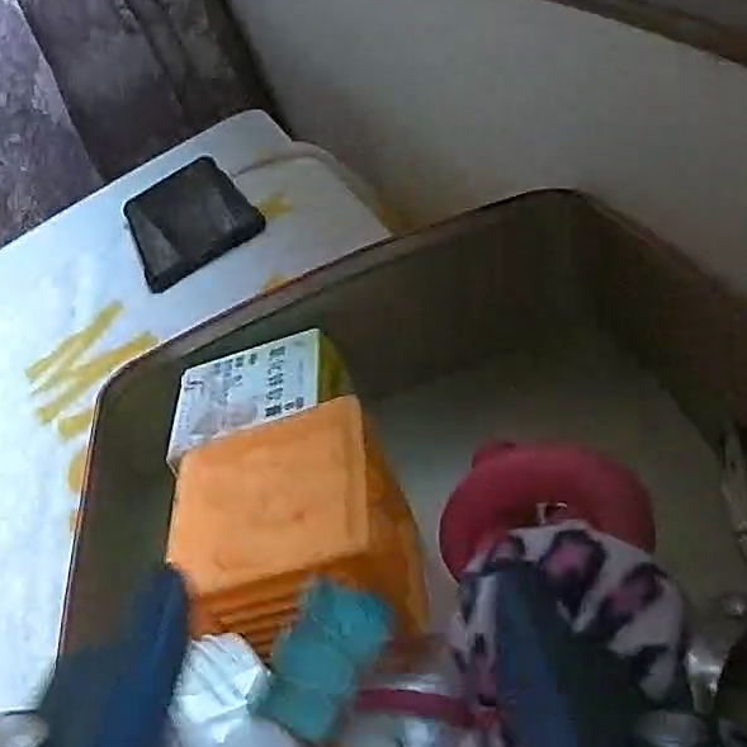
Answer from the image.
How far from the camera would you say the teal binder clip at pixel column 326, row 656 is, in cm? 14.7 cm
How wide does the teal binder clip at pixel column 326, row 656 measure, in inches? 0.7 in
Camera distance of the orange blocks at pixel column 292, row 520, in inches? 7.2 in
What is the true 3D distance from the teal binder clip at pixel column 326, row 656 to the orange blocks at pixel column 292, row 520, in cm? 4.2 cm
